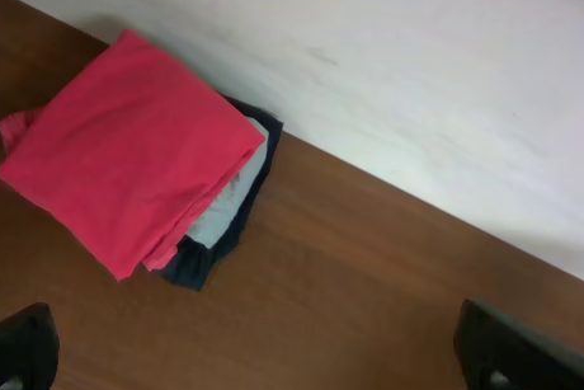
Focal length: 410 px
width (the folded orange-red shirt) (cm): 20.1
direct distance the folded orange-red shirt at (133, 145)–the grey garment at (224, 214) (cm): 12.7
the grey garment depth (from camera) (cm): 48.0
